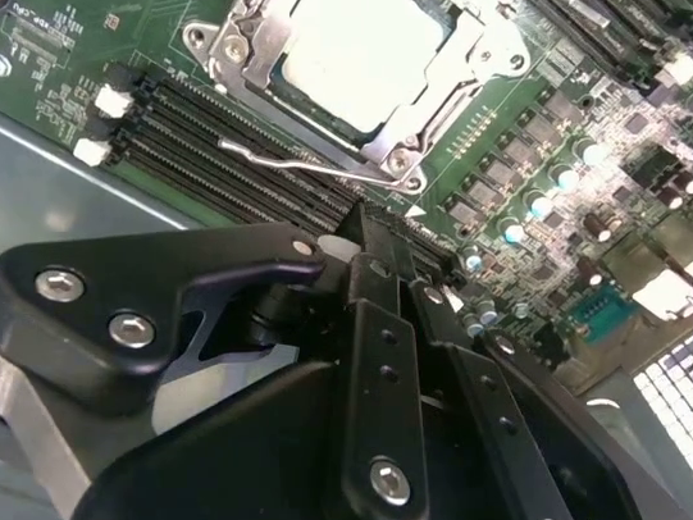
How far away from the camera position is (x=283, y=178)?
0.649ft

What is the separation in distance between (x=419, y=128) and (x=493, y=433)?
0.128 m

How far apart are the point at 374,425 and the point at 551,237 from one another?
17.2 cm

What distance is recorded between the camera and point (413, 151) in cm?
19.0

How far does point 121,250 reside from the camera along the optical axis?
0.085 m

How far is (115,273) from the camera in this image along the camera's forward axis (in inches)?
3.15

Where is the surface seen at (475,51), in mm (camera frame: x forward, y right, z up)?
(170, 43, 70)

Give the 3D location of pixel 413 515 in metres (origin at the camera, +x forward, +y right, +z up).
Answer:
(0.062, 0.008, -0.032)

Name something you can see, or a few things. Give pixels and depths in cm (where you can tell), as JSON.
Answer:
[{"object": "cpu", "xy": [359, 46], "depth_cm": 16.6}, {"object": "thin wire lever", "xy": [236, 147]}]

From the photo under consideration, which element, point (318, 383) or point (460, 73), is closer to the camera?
point (318, 383)

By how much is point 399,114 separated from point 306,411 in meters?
0.129

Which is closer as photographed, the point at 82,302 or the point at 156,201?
the point at 82,302

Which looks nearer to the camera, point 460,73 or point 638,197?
point 460,73

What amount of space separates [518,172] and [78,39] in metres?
0.166

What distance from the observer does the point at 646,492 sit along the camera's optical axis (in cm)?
9.1

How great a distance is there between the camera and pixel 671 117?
0.191 m

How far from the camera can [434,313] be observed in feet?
0.402

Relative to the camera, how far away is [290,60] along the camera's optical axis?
0.168 meters
